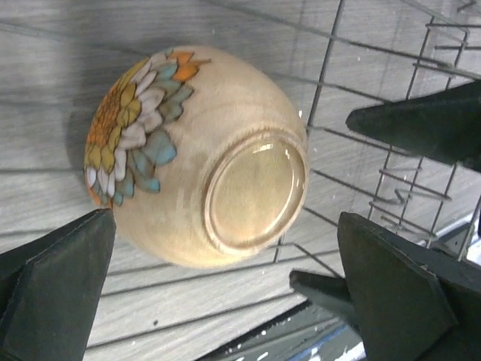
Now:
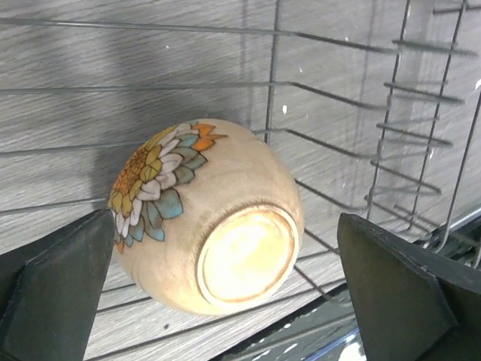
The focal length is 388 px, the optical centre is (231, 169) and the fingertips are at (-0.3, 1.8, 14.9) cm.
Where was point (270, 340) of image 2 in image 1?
[246, 346]
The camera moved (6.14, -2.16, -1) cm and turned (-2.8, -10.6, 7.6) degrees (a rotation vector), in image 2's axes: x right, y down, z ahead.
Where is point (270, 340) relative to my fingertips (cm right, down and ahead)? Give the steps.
In image 1: (246, 346)
Lens distortion: small
Corrected for the turn = (246, 346) rotated by (2.8, 10.6, -7.6) degrees = (341, 320)
Parallax in x = 341 − 270 = 71 px
Pixels from centre = 341 − 231 = 110 px
Depth = (focal length × move right − pixels from centre × move ahead) ÷ parallax = (388 × 6.14 − 110 × (-1)) ÷ 71 = (2382.32 − (-110)) ÷ 71 = 2492.32 ÷ 71 = 35.1 cm
Right of the camera = (x − centre x) × depth ÷ focal length = (270 − 231) × 35.1 ÷ 388 = 3.5 cm
Down from the camera = (y − centre y) × depth ÷ focal length = (340 − 169) × 35.1 ÷ 388 = 15.5 cm
From the fingertips = (right, down, depth) − fingertips = (3.5, 15.5, 35.1) − (-0.3, 1.8, 14.9) = (3.8, 13.7, 20.2) cm
Is that point where the fingertips would close? no
